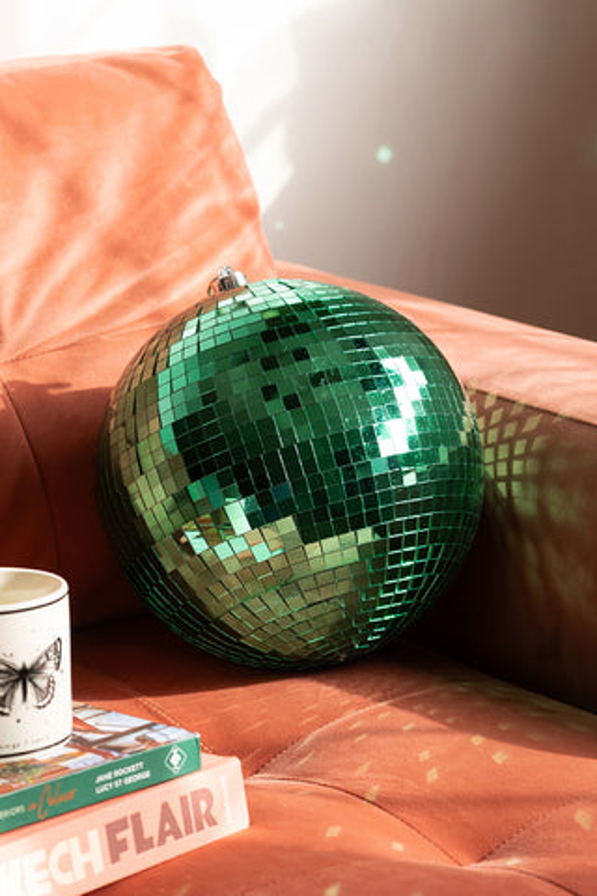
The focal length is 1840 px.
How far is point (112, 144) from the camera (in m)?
1.553
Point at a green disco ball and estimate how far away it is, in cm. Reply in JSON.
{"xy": [290, 471], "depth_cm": 131.0}
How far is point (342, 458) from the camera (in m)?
1.314
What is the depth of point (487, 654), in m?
1.481
